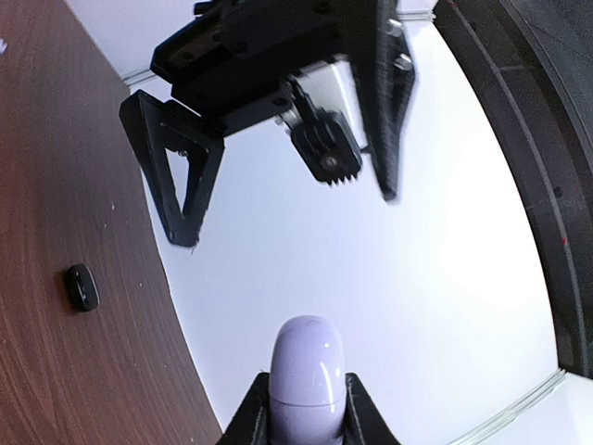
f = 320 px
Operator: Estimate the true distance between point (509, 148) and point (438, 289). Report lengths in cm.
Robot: My estimate is 223.3 centimetres.
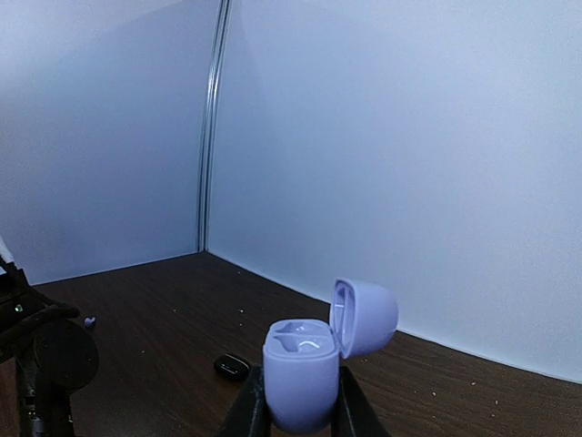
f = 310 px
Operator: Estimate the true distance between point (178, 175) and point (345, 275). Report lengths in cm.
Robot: My estimate is 58.3 centimetres.
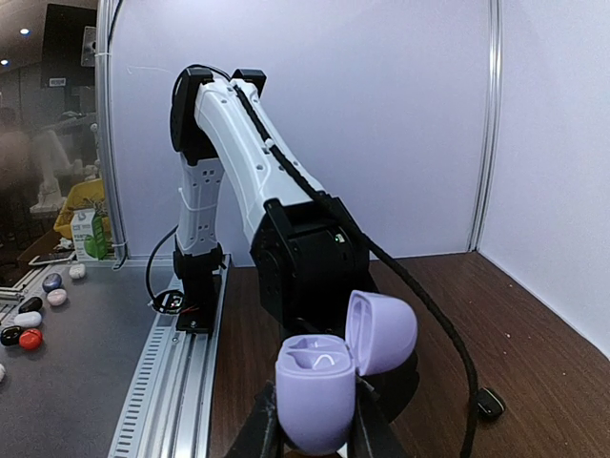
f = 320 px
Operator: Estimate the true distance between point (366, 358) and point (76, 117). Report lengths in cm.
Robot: My estimate is 96.2 centimetres.
